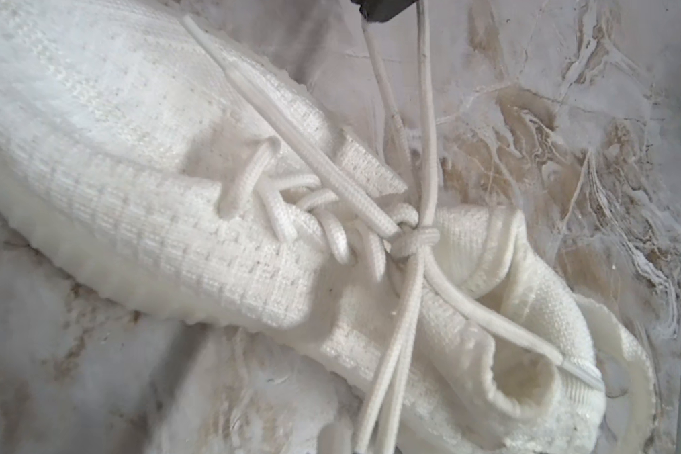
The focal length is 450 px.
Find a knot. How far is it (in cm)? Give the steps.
Position in the image: (413, 239)
Endpoints: (390, 249), (437, 230)
Size in the image = √((437 − 390)² + (249 − 230)²) = 51 px
Actual size ≈ 1.3 cm
Distance = focal length × actual size ÷ size in the image = 450 × 1.3 ÷ 51 = 11.5 cm
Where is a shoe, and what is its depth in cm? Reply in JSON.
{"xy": [171, 169], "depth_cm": 12.6}
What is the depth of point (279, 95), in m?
0.145
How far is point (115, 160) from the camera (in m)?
0.115
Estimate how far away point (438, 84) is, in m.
0.228
